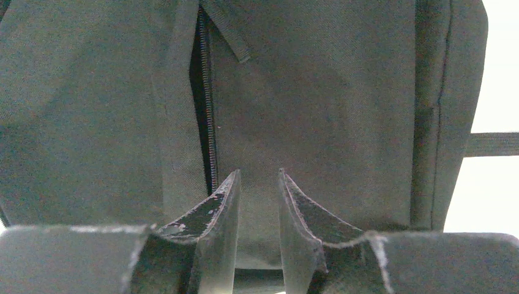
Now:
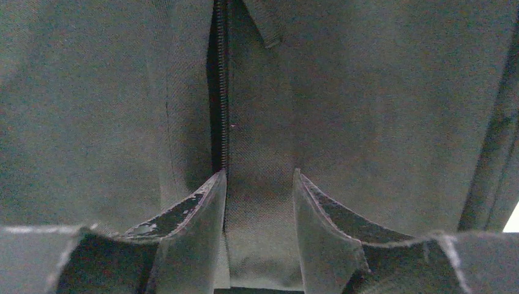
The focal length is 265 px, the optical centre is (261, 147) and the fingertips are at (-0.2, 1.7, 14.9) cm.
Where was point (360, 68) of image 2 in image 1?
[312, 76]
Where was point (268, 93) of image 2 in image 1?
[244, 99]
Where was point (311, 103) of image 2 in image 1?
[278, 103]
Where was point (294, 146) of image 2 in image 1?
[269, 141]
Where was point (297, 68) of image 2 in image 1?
[266, 77]
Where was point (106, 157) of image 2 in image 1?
[117, 162]
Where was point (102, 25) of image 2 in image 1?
[118, 60]
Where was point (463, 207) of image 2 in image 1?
[411, 182]
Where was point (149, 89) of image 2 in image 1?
[154, 101]
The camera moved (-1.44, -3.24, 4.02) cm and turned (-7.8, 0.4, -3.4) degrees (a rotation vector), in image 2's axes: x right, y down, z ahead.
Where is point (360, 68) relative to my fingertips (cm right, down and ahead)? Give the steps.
Match in image 1: (312, 76)
Lens distortion: small
Without the rotation = (312, 76) rotated by (7.8, -0.4, 3.4) degrees = (318, 39)
Parallax in x = 318 - 360 = -42 px
Pixels from centre = 318 - 261 = 57 px
Depth = (focal length * move right - pixels from centre * move ahead) / parallax = (265 * (-1.44) - 57 * 4.02) / (-42) = (-381.6 - 229.14) / (-42) = -610.74 / (-42) = 14.5 cm
Right of the camera = (x - centre x) * depth / focal length = (360 - 261) * 14.5 / 265 = 5.4 cm
Down from the camera = (y - centre y) * depth / focal length = (68 - 147) * 14.5 / 265 = -4.3 cm
From the fingertips = (right, down, depth) - fingertips = (5.4, -4.3, 14.5) - (-0.2, 1.7, 14.9) = (5.6, -6.0, -0.4) cm
Between the fingers? no
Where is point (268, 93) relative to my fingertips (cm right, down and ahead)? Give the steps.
Match in image 1: (244, 99)
Lens distortion: small
Without the rotation = (244, 99) rotated by (7.8, -0.4, 3.4) degrees = (246, 60)
Parallax in y = 60 - 93 = -33 px
Pixels from centre = 60 - 147 = -87 px
Depth = (focal length * move down - pixels from centre * move ahead) / parallax = (265 * (-3.24) - (-87) * 4.02) / (-33) = (-858.6 - (-349.74)) / (-33) = -508.86 / (-33) = 15.4 cm
Right of the camera = (x - centre x) * depth / focal length = (268 - 261) * 15.4 / 265 = 0.4 cm
Down from the camera = (y - centre y) * depth / focal length = (93 - 147) * 15.4 / 265 = -3.1 cm
From the fingertips = (right, down, depth) - fingertips = (0.4, -3.1, 15.4) - (-0.2, 1.7, 14.9) = (0.6, -4.8, 0.5) cm
Between the fingers? no
